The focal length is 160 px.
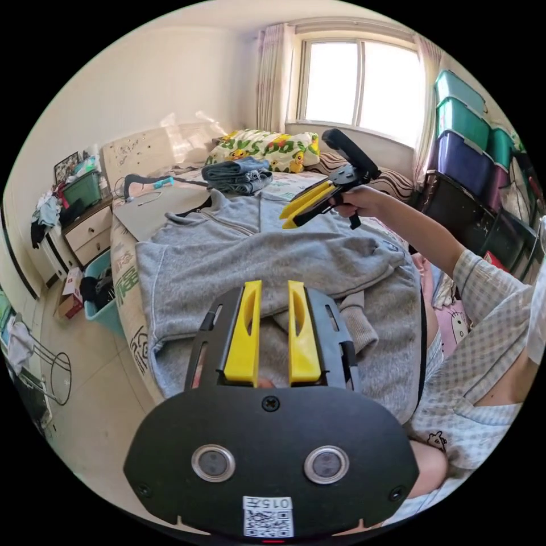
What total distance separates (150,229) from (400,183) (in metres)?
1.94

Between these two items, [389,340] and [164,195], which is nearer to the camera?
[389,340]

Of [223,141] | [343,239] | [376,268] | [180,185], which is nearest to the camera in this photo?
[376,268]

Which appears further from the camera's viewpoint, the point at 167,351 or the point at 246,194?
the point at 246,194

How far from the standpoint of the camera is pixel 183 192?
835 millimetres

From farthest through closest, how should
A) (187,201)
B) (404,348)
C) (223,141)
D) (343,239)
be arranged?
1. (223,141)
2. (187,201)
3. (343,239)
4. (404,348)

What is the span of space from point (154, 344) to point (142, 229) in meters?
0.55

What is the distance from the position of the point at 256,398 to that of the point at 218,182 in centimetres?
92.1

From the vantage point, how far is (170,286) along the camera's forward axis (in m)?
0.27

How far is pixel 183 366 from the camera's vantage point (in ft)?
0.64

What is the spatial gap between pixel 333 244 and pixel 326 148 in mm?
2039

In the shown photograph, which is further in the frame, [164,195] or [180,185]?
[180,185]

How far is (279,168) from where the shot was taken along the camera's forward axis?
4.212ft

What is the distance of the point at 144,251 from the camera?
1.074 feet

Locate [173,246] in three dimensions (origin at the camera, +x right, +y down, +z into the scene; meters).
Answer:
(-0.268, -0.083, 0.366)

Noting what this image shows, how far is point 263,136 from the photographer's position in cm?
134.1

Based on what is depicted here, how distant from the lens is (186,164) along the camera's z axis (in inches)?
58.31

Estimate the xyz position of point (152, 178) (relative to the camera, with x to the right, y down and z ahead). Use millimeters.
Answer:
(-1259, -1022, 1146)

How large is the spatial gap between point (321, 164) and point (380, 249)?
5.297ft

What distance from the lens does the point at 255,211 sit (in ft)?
1.84

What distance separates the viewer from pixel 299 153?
3.940 feet

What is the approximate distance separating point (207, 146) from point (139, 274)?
2.58m

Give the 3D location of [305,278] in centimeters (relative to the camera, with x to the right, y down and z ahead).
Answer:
(5.7, 0.2, 29.4)
